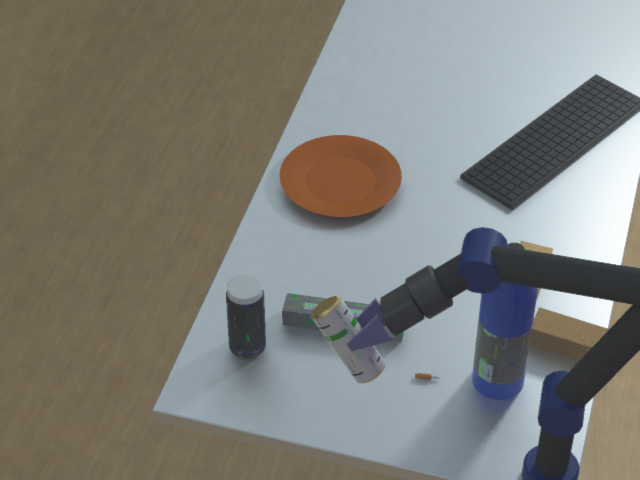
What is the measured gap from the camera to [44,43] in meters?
4.72

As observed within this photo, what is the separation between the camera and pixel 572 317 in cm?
259.1

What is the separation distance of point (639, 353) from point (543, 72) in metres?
0.98

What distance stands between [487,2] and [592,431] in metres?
1.07

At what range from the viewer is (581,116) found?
9.903 ft

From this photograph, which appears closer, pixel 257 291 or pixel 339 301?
pixel 339 301

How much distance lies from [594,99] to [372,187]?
1.707 ft

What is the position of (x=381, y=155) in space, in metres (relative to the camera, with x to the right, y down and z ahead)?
(0.120, -0.164, 2.932)

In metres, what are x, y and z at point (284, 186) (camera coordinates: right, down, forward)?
(-0.067, -0.102, 2.863)

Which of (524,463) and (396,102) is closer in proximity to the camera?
(524,463)

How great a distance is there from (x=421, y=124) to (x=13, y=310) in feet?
4.58

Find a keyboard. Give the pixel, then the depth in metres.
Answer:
(552, 142), 2.958 metres

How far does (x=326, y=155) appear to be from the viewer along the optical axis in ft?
9.66

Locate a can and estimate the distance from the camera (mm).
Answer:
(341, 334), 2244 mm

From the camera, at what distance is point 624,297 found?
6.828 feet

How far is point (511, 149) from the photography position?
2947mm

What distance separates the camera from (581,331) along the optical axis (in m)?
2.57

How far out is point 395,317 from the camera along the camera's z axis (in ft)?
7.28

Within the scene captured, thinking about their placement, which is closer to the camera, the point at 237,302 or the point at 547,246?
the point at 237,302
